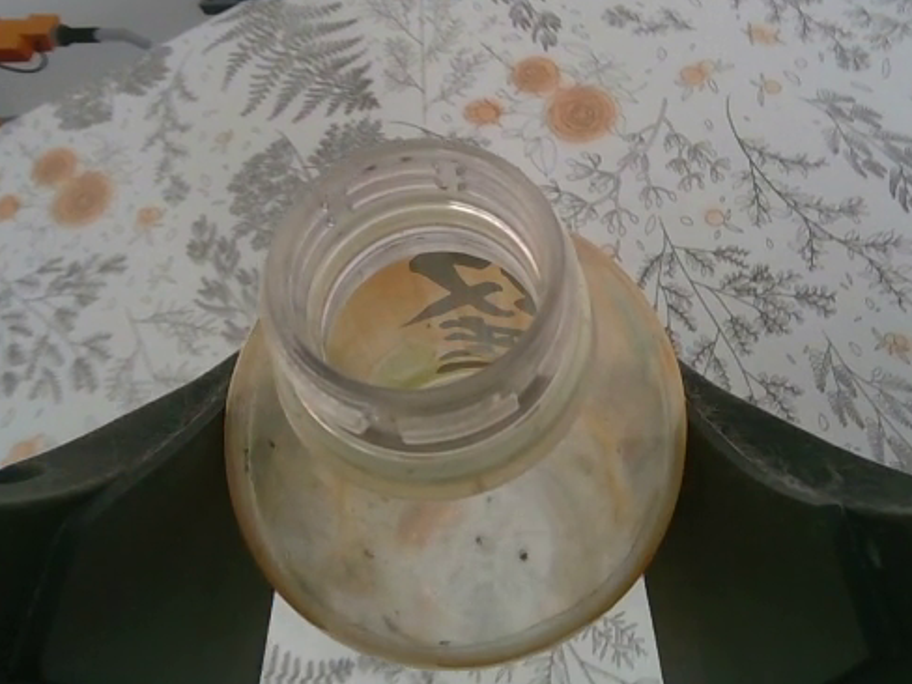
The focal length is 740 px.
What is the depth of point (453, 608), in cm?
8.5
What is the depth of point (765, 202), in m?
0.361
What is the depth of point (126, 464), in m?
0.079
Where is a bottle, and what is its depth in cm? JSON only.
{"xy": [455, 425], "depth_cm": 8.0}
